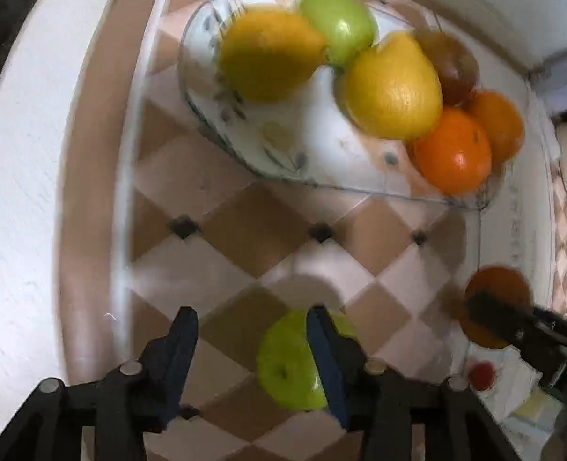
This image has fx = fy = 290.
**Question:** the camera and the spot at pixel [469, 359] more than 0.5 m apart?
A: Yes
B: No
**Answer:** B

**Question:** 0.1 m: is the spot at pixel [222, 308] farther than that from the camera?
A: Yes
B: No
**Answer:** A

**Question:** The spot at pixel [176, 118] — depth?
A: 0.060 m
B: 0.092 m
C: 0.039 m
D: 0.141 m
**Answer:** D

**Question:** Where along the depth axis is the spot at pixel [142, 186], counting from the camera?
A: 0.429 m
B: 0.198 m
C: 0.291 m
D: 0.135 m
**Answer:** D

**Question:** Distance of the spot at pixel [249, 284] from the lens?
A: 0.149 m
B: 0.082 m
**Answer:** A

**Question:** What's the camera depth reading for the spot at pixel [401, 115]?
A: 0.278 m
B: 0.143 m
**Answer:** B

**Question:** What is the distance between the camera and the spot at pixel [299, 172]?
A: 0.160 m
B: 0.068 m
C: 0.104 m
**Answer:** A

